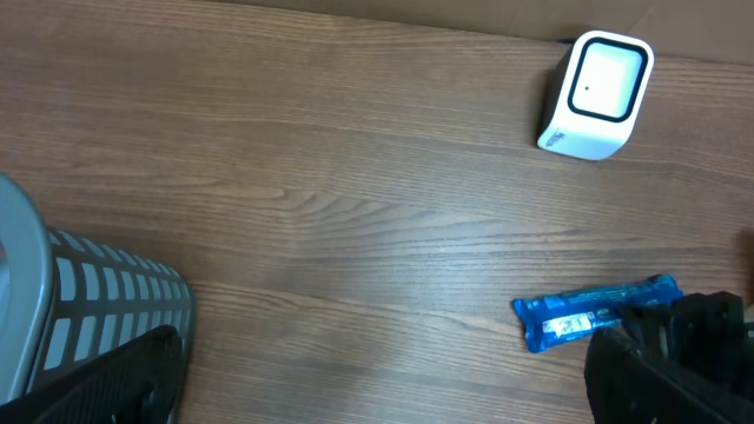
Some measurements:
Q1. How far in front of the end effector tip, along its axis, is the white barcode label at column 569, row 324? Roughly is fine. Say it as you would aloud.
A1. two hundred fifty-four millimetres

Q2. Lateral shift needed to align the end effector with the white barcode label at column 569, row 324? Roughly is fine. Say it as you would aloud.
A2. right by two hundred ten millimetres

